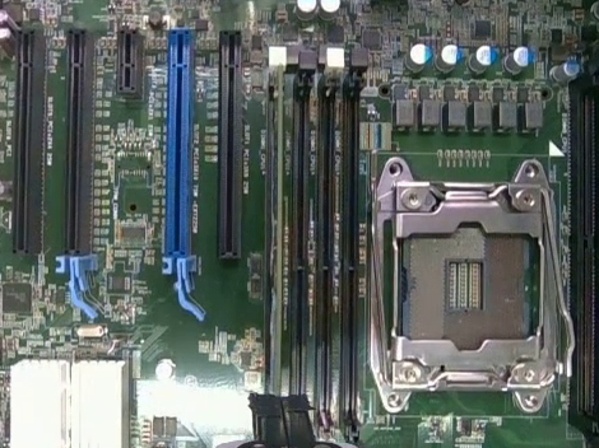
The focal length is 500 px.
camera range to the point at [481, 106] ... 20.6 cm
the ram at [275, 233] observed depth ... 20.4 cm
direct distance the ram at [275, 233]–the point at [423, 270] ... 6.1 cm
